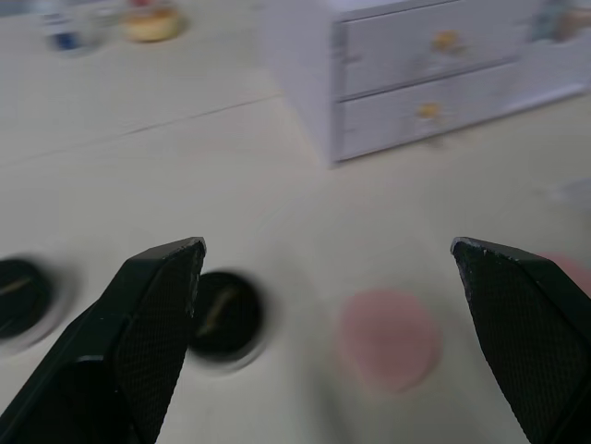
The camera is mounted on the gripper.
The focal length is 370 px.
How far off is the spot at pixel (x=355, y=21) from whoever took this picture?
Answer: 22 centimetres
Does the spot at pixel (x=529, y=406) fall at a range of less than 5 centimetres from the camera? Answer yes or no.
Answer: no
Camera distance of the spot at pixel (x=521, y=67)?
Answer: 30 centimetres
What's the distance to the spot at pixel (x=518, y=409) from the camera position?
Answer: 7 centimetres
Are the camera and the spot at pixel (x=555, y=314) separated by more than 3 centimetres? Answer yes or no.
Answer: yes
